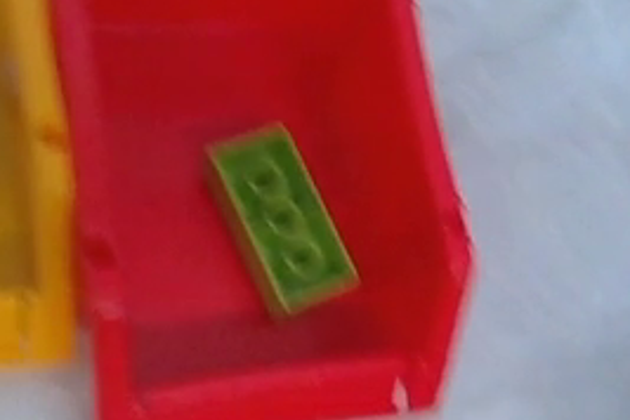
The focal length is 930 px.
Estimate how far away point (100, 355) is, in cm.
26.2
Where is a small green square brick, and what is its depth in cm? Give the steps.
Position in the image: (267, 194)
Edges: (240, 135), (317, 300)
Apparent size = sqrt((317 - 240)**2 + (300 - 135)**2) = 182 px
Actual size ~ 6.7 cm
Depth = focal length * actual size / apparent size = 930 * 6.7 / 182 = 34.2 cm
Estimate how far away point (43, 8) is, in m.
0.274
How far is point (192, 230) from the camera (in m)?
0.349
